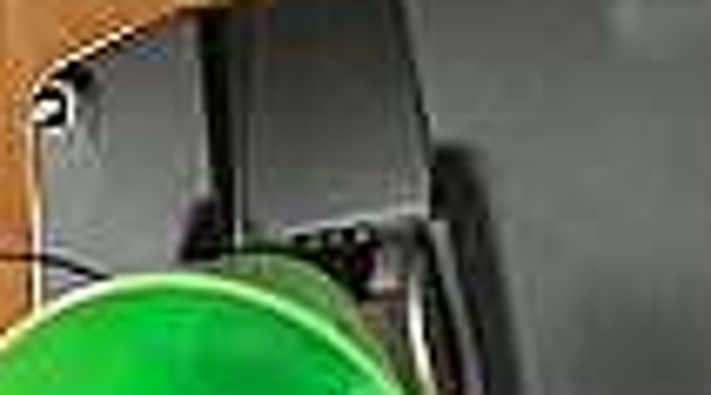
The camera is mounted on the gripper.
Question: Locate the green cup and estimate the distance from the camera (cm).
Answer: (177,378), 17 cm

Question: Distance of pixel (285,217) from the lens? No need to be exact.
Answer: 50 cm

